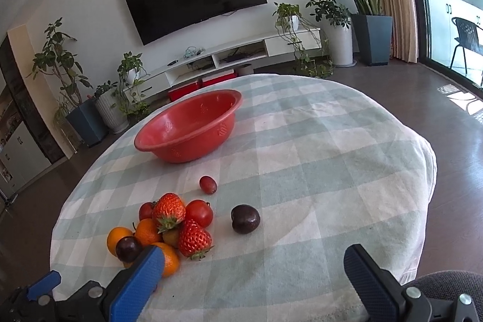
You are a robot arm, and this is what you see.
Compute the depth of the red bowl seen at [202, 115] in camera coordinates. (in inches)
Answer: About 16.5 inches.
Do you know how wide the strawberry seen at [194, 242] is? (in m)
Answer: About 0.031 metres.
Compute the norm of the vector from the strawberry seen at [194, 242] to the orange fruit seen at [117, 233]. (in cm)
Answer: About 10.6 centimetres.
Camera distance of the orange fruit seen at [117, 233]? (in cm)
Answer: About 21.2 centimetres.
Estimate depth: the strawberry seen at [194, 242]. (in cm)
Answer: About 18.8 centimetres.
